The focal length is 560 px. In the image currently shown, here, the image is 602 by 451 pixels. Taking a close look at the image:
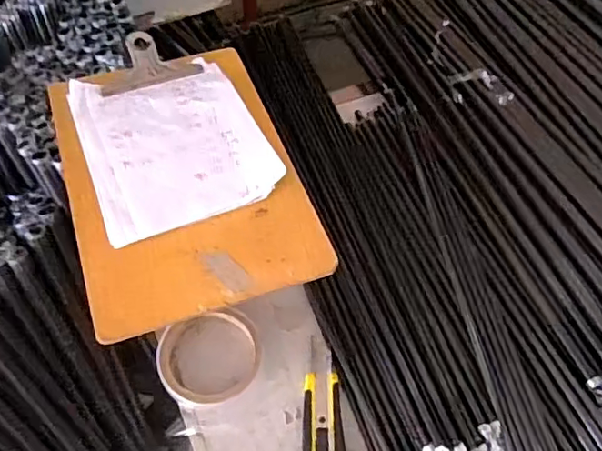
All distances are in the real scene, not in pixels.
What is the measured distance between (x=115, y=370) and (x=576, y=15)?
2.691ft

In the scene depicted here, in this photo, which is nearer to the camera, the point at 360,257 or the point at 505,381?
the point at 505,381

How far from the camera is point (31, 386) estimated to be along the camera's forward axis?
27.84 inches

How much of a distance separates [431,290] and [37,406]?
1.727 ft

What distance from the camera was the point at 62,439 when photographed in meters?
0.753

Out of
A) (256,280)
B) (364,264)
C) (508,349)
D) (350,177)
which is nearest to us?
(256,280)

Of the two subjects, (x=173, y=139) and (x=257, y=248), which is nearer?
(x=257, y=248)

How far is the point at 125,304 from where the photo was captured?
0.425 metres

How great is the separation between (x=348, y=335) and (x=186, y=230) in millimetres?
178

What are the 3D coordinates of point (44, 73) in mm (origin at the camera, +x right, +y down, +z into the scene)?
(-319, -189, 698)

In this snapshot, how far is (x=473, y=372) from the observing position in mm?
487

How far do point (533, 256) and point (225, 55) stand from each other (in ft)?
1.209

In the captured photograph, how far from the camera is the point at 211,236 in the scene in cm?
46.3

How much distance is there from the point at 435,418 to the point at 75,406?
0.515 m

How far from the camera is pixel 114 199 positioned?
0.473 metres

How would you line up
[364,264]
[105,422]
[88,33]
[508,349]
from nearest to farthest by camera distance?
[508,349] < [364,264] < [88,33] < [105,422]

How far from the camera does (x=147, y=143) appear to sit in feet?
1.676

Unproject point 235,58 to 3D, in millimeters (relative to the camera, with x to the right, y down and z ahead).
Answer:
(-68, -171, 577)

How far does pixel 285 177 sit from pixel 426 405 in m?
0.227

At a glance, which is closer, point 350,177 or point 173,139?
point 173,139

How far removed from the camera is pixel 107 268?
441 mm

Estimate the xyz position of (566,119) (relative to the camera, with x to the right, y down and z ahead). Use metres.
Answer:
(0.306, -0.122, 0.648)

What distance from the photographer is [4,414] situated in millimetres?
690
